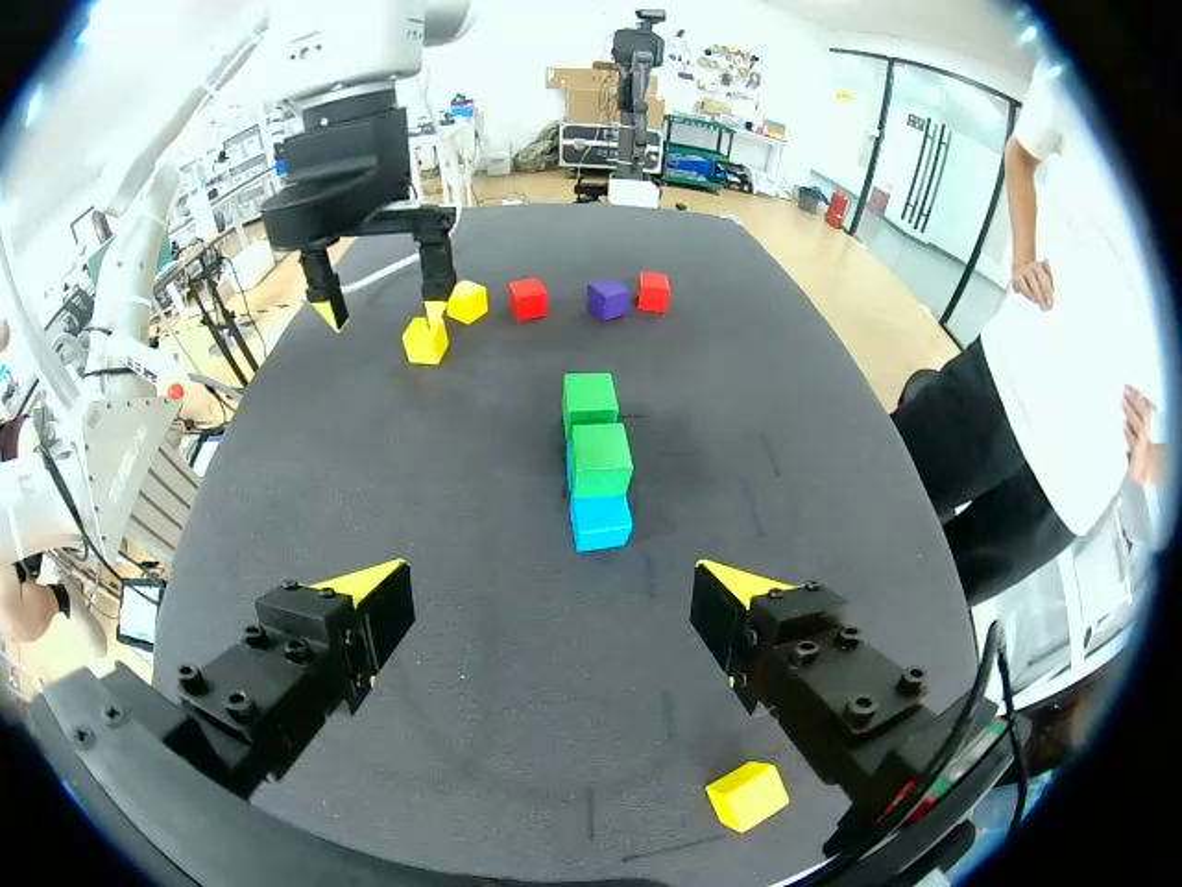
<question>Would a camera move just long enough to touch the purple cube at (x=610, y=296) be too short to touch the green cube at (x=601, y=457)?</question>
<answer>no</answer>
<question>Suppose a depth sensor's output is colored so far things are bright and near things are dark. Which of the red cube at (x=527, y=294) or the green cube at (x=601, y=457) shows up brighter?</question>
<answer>the red cube</answer>
